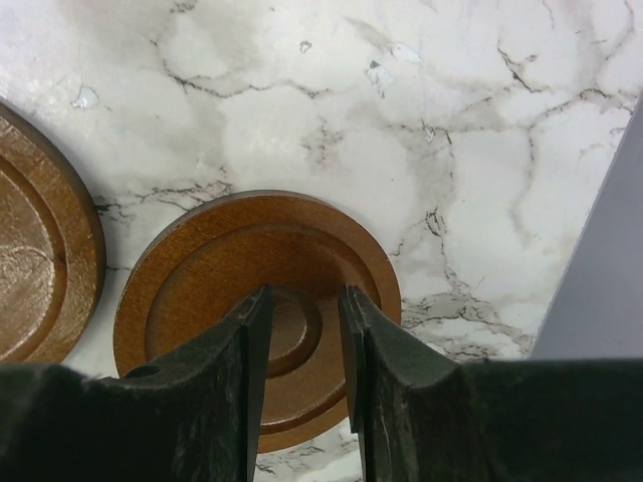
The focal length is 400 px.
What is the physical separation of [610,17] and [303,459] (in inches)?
9.48

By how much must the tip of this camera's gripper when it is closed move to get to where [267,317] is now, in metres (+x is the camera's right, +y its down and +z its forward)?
(-0.012, 0.007, -0.013)

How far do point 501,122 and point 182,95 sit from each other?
0.128 metres

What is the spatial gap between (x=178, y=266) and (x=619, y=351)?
0.241 m

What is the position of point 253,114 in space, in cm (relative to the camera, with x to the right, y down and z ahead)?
(-2.4, -4.5, 13.8)

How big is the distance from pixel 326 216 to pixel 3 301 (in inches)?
4.27

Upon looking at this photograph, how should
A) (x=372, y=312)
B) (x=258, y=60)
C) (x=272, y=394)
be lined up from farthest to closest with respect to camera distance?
(x=272, y=394) > (x=258, y=60) > (x=372, y=312)

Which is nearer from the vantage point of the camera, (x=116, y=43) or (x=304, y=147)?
(x=116, y=43)

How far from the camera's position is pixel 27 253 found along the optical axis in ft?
0.400

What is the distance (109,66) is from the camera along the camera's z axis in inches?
4.79

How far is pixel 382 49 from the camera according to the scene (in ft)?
0.472

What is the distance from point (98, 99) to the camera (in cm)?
12.3

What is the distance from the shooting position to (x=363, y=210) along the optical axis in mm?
160

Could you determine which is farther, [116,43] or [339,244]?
[339,244]

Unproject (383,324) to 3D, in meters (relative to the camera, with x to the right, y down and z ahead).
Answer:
(0.015, 0.021, 0.100)

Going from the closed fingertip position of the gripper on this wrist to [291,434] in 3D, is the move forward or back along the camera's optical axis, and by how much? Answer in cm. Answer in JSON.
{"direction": "forward", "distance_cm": 2.1}

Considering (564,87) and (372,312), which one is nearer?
(372,312)

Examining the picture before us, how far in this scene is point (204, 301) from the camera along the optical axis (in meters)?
0.145

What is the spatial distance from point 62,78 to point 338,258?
4.23 inches

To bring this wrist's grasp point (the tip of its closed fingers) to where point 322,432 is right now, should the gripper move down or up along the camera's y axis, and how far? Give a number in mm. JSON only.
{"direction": "down", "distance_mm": 66}

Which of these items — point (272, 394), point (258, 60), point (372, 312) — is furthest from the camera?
point (272, 394)

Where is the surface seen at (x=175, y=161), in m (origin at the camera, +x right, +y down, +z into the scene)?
(-0.051, -0.028, 0.135)

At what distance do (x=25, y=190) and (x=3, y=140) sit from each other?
0.015m

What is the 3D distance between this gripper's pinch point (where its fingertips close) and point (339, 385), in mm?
50

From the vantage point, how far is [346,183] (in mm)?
155

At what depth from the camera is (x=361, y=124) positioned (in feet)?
0.491

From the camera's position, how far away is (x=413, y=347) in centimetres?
8.5
